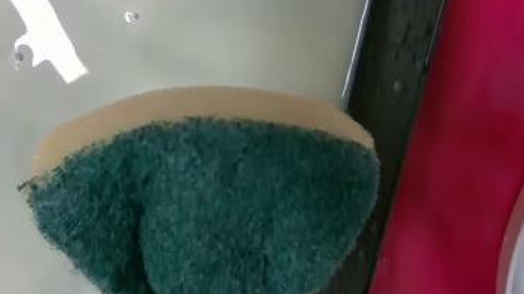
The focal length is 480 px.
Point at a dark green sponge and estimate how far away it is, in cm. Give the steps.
Position in the image: (202, 211)
Endpoints: (140, 127), (310, 293)
Size in the image = √((310 - 140)² + (293 - 127)²) = 238 px
Actual size ≈ 4.0 cm
Depth = focal length × actual size / size in the image = 480 × 4.0 / 238 = 8.1 cm
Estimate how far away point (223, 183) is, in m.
0.07
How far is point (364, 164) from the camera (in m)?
0.08
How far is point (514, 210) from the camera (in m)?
0.17
